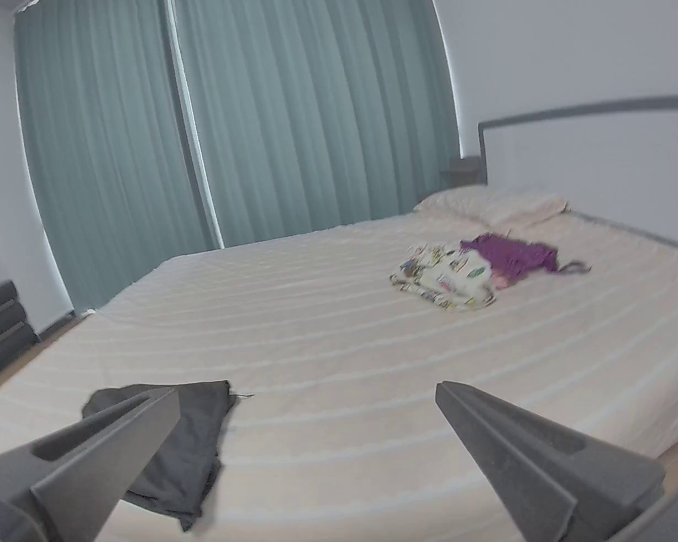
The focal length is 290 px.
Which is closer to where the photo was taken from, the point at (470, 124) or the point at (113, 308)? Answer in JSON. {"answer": "point at (113, 308)"}
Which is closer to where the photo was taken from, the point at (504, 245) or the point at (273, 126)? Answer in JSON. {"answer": "point at (504, 245)"}
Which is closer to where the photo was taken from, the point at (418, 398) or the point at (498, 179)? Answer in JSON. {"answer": "point at (418, 398)"}
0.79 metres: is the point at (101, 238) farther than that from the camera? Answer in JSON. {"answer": true}
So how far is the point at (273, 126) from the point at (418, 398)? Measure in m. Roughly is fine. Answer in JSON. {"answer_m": 1.7}
